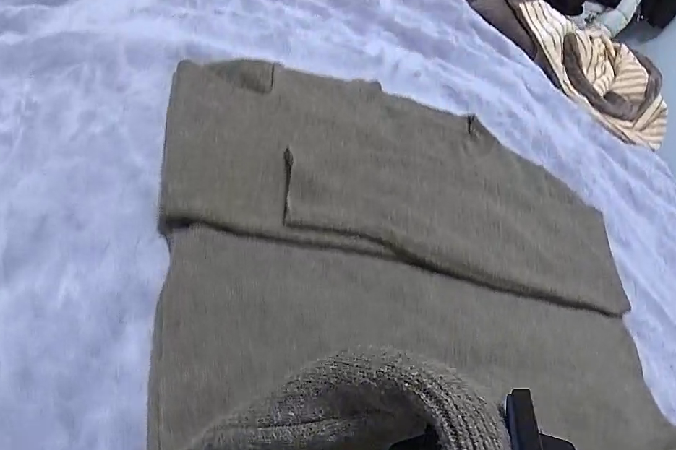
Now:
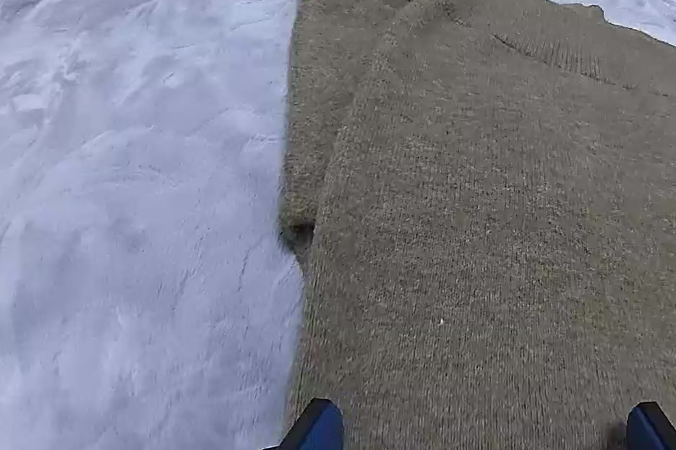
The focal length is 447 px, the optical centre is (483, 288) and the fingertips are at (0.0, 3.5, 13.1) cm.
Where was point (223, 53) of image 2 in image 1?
[127, 112]
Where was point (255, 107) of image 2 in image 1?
[146, 152]
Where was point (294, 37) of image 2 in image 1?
[169, 106]
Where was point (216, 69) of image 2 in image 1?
[123, 124]
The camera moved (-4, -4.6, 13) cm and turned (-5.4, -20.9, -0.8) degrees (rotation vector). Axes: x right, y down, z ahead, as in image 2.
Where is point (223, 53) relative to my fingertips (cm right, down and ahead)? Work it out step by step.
Same point in image 1: (127, 112)
Lens distortion: too large to triangulate
Depth ≈ 15.8 cm
Right of the camera ≈ -11.9 cm
Down from the camera ≈ -10.8 cm
From the fingertips = (right, down, depth) - fingertips = (-11.9, -10.8, 15.8) - (0.0, 3.5, 13.1) = (-11.9, -14.3, 2.7) cm
Between the fingers? no
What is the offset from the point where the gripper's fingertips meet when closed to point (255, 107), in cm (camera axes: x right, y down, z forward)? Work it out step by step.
Same point in image 1: (146, 152)
Lens distortion: too large to triangulate
Depth ≈ 15.2 cm
Right of the camera ≈ -9.2 cm
Down from the camera ≈ -7.3 cm
From the fingertips = (right, down, depth) - fingertips = (-9.2, -7.3, 15.2) - (0.0, 3.5, 13.1) = (-9.2, -10.8, 2.1) cm
Between the fingers? no
